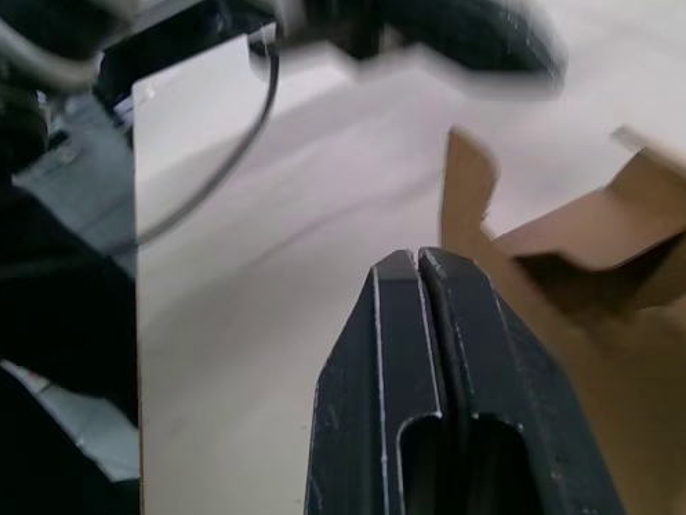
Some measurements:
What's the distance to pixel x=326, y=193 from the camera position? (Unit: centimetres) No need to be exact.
35 cm

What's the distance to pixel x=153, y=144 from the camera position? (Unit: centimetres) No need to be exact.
51 cm

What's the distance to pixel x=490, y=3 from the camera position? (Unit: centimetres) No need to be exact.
18 cm

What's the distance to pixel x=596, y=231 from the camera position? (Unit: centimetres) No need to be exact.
17 cm

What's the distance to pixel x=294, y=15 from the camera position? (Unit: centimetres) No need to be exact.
21 cm

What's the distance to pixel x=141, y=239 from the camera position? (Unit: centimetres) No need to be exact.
38 cm

